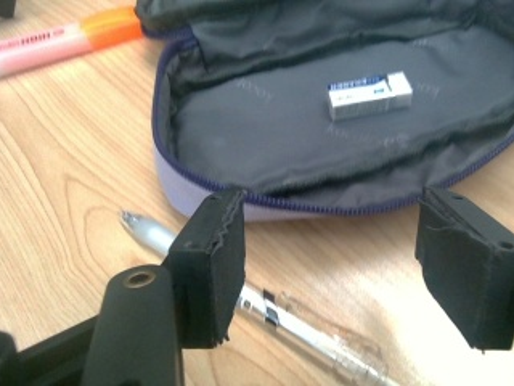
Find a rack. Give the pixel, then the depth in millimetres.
I can't find the rack in this picture.
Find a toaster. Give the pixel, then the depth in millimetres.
I don't see the toaster anywhere in the frame.
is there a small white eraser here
yep
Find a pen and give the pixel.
(x=283, y=314)
